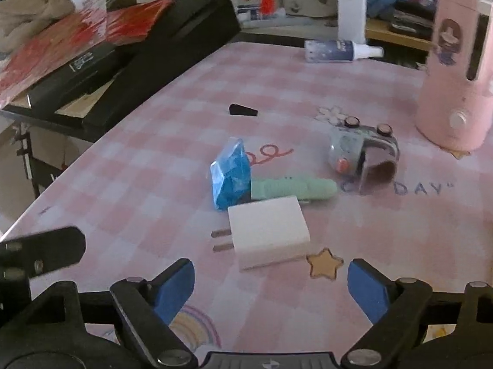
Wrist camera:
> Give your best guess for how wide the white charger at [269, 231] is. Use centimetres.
5.1 centimetres.
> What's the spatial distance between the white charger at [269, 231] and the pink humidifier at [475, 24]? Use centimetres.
24.1 centimetres.
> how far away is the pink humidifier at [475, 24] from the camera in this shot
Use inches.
8.1 inches.
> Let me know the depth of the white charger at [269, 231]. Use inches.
8.6 inches.
